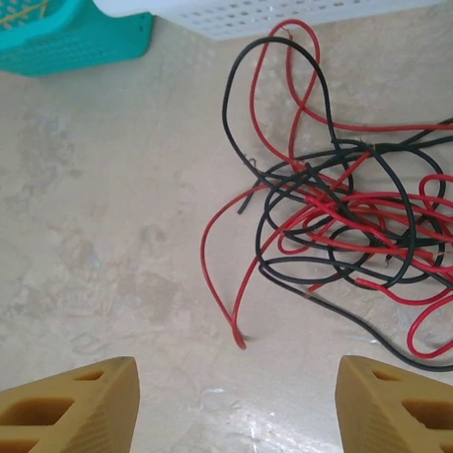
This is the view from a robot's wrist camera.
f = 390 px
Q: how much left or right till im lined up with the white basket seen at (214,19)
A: left 1.9 cm
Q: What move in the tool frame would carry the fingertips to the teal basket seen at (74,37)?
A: left 13.7 cm, up 7.5 cm and forward 28.7 cm
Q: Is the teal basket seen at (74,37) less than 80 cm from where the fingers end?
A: yes
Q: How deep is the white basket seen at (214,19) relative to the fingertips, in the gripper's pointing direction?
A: 25.2 cm
